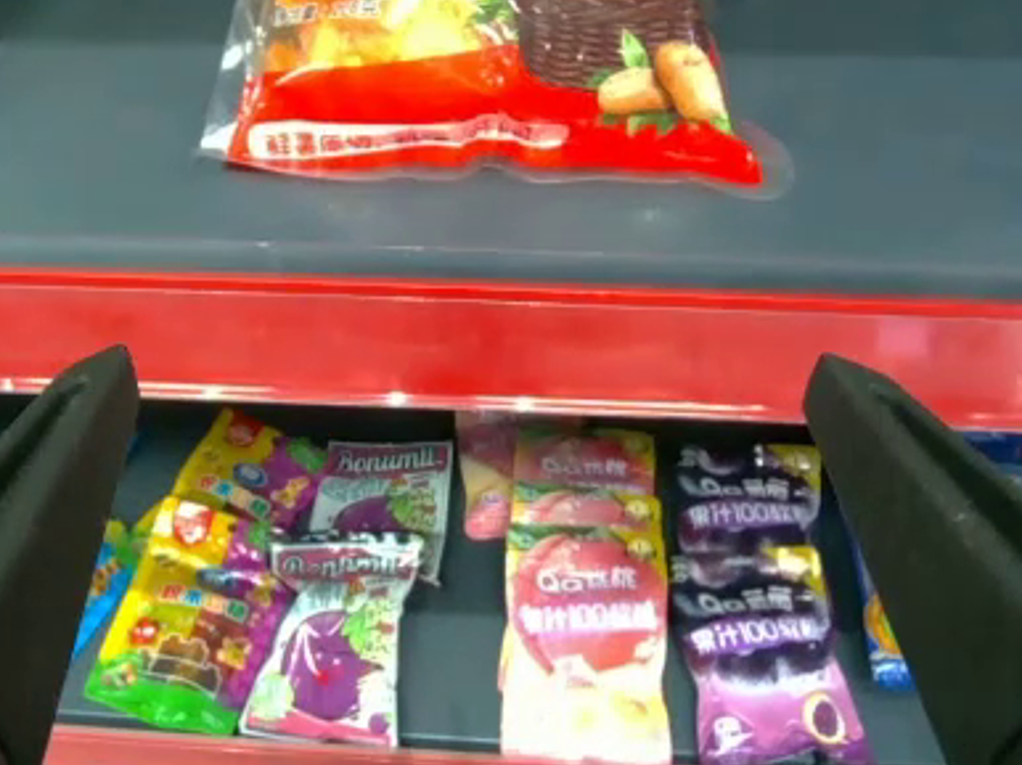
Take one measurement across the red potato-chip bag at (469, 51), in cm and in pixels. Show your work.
True size ≈ 16.3 cm
Edges: (228, 46), (715, 58)
Size in pixels = √((715 − 228)² + (58 − 46)²) = 487 px
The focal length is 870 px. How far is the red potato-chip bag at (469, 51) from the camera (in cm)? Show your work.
Depth = focal length × true size / size in pixels = 870 × 16.3 / 487 = 29.1 cm
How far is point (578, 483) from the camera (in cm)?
68.3
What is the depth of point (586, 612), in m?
0.61
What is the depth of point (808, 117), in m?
0.32
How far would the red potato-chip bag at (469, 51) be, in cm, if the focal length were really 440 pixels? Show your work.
Depth = focal length × true size / size in pixels = 440 × 16.3 / 487 = 14.7 cm
